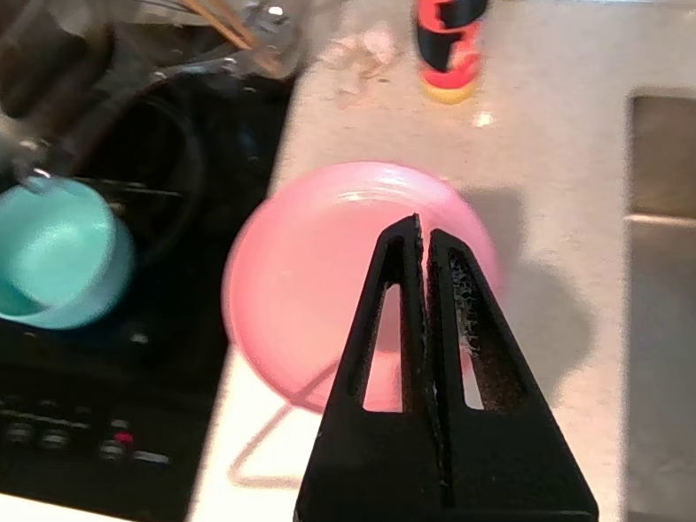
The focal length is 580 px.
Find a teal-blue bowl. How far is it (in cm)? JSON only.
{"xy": [46, 263], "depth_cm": 46.6}
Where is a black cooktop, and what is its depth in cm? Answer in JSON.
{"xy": [59, 338], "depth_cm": 45.8}
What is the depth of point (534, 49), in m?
0.52
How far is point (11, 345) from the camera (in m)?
0.46
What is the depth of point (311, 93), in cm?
51.8
